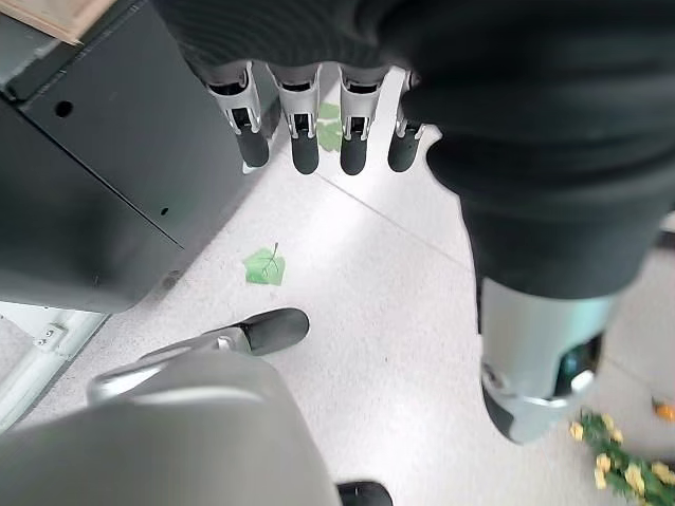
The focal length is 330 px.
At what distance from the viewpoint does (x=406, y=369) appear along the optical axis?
0.605m

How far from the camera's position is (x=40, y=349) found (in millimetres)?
503

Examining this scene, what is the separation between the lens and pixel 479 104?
2.07 inches

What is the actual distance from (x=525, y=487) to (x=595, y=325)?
2.343ft

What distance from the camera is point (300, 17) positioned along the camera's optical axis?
2.55 inches

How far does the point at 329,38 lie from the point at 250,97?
79mm

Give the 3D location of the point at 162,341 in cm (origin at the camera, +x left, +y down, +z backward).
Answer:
(30.5, 15.6, -57.9)

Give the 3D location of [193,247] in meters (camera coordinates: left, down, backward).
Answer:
(0.271, -0.009, -0.632)

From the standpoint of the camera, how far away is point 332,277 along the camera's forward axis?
637 mm

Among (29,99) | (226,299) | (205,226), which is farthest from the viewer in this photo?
(226,299)

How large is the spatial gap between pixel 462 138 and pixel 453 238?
0.668m

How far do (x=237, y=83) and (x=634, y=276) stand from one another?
5.21 inches

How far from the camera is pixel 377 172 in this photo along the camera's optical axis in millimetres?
712

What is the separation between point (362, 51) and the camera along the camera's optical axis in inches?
2.75

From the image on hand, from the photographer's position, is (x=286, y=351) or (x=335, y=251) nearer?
(x=286, y=351)

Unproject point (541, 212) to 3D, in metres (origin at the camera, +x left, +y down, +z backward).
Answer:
(-0.034, -0.007, -0.056)

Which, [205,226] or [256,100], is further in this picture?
[205,226]

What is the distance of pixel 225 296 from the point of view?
0.610 metres

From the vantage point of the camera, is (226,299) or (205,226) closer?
(205,226)

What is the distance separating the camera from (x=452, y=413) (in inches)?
23.35

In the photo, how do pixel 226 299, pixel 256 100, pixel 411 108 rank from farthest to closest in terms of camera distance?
pixel 226 299
pixel 256 100
pixel 411 108

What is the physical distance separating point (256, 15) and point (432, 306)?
631 millimetres

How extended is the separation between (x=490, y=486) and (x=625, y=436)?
31.6cm
